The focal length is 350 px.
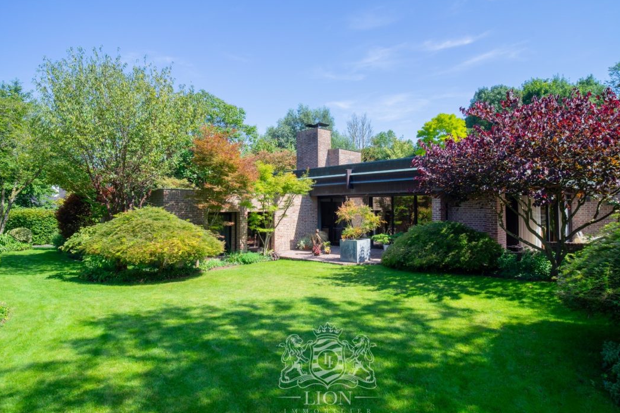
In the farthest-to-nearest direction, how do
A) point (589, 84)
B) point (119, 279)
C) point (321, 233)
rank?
point (589, 84), point (321, 233), point (119, 279)

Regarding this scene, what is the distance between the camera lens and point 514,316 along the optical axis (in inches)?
238

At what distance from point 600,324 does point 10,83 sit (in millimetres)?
40593

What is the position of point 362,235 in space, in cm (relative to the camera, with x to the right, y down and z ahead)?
(220, 119, 1435)

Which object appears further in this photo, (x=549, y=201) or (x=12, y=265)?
(x=12, y=265)

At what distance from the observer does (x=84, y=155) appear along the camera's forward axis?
11.5 m

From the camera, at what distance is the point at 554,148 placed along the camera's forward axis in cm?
721

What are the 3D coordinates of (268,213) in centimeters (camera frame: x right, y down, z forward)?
(-165, 27, 1425)

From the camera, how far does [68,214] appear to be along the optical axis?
1604 cm

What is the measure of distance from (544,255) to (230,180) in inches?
392

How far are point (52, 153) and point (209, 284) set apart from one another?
7.52m

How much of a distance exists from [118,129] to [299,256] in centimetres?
768

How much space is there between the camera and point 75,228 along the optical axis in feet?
51.7

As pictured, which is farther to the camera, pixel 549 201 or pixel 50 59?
pixel 50 59

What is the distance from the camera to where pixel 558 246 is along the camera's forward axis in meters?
8.61

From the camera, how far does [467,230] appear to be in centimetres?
1024

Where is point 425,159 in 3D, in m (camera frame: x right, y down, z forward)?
(3.35, -1.35, 9.80)

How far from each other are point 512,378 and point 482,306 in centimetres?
285

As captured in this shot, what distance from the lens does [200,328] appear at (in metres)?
5.85

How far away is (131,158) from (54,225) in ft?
41.9

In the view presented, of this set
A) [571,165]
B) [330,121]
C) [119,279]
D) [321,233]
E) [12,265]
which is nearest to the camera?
[571,165]

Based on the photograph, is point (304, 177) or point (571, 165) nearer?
point (571, 165)

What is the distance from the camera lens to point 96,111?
11.1 m
